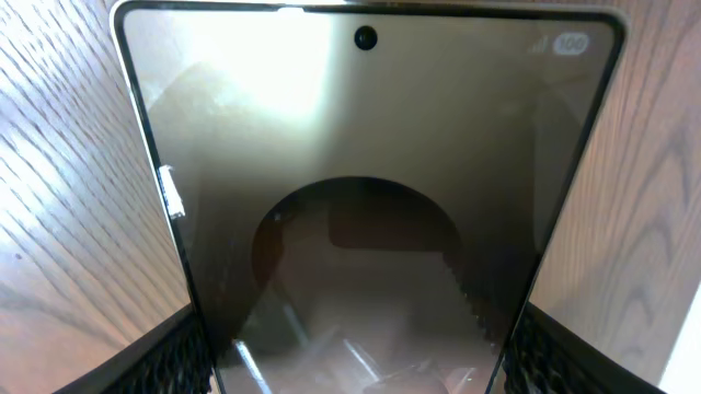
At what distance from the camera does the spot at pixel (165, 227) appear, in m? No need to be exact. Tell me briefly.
The distance from the camera to the spot at pixel (165, 227) is 0.19 metres.

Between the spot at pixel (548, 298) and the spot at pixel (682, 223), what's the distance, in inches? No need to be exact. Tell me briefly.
From the spot at pixel (548, 298) to the spot at pixel (682, 223) it is 6 inches.

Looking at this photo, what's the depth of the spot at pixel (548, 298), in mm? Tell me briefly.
The estimated depth of the spot at pixel (548, 298) from the camera is 342 millimetres.

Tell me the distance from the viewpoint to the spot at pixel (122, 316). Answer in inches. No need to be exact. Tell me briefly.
In camera coordinates, the spot at pixel (122, 316) has a depth of 8 inches.

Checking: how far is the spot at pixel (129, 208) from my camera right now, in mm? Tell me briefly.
The spot at pixel (129, 208) is at a depth of 181 millimetres.

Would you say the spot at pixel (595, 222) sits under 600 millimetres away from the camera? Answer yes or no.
yes

